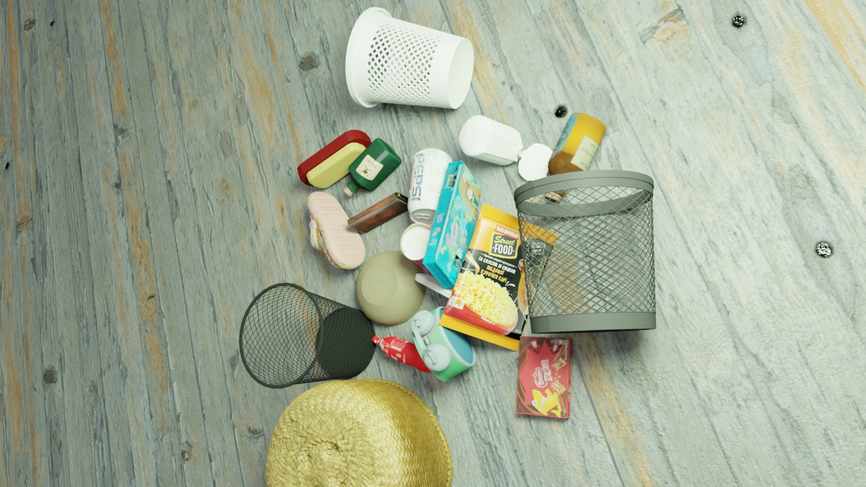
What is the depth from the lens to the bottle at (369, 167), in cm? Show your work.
Edge pixels: (346, 193), (392, 147)
Real size parallel to the image plane ≈ 13.6 cm
Size in pixels = √((392 − 346)² + (193 − 147)²) = 65 px
Focal length ≈ 620 px
Distance = focal length × real size ÷ size in pixels = 620 × 13.6 ÷ 65 = 129.7 cm
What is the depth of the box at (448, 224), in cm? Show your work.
Edge pixels: (468, 168), (438, 282)
Real size parallel to the image plane ≈ 21.2 cm
Size in pixels = √((468 − 438)² + (282 − 168)²) = 118 px
Distance = focal length × real size ÷ size in pixels = 620 × 21.2 ÷ 118 = 111.4 cm
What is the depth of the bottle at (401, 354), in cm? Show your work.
Edge pixels: (372, 341), (425, 363)
Real size parallel to the image plane ≈ 11.0 cm
Size in pixels = √((425 − 372)² + (363 − 341)²) = 57 px
Distance = focal length × real size ÷ size in pixels = 620 × 11.0 ÷ 57 = 119.6 cm
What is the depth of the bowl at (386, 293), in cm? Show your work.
Edge pixels: (390, 250), (390, 325)
Real size parallel to the image plane ≈ 14.9 cm
Size in pixels = 325 − 250 = 75 px
Distance = focal length × real size ÷ size in pixels = 620 × 14.9 ÷ 75 = 123.2 cm
